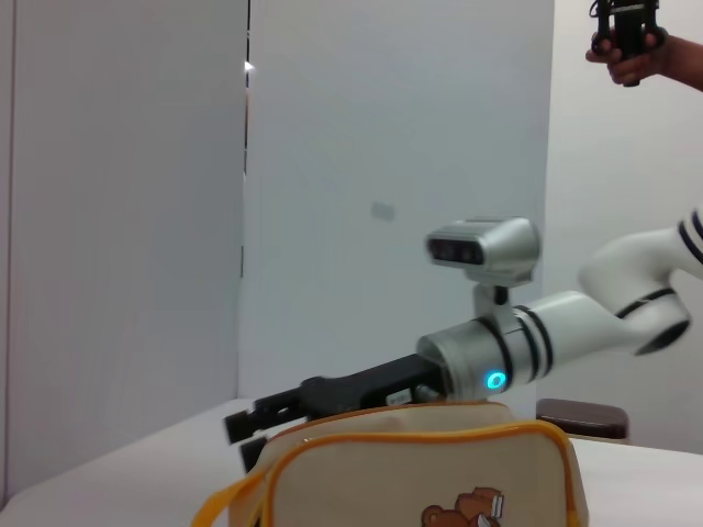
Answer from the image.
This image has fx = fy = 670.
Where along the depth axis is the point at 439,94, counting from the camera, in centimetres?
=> 85.7
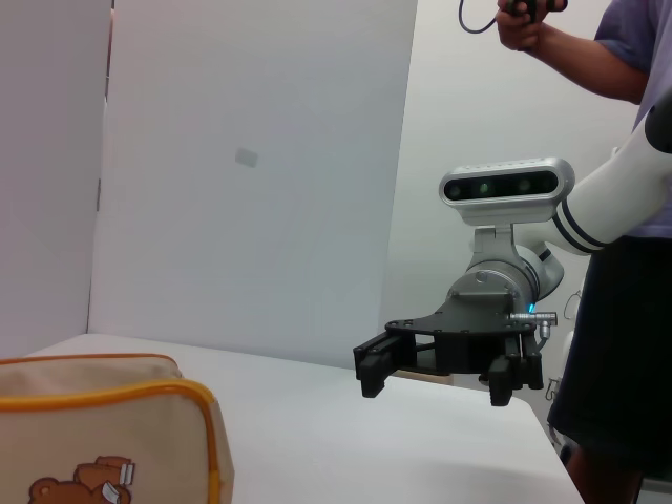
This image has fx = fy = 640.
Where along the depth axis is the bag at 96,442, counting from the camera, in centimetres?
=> 30.2
